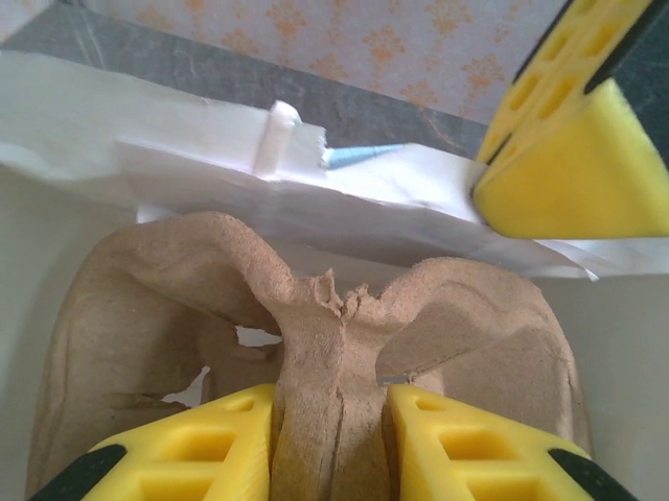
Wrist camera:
How much deeper does pixel x=543, y=49 sit in the image than pixel x=313, y=383? -> 3 centimeters.
Work out how far pixel x=179, y=338 is from the camera's viewpoint. -> 13 centimeters.
Which is farther out, pixel x=100, y=411 or pixel x=429, y=401? -> Pixel x=100, y=411.
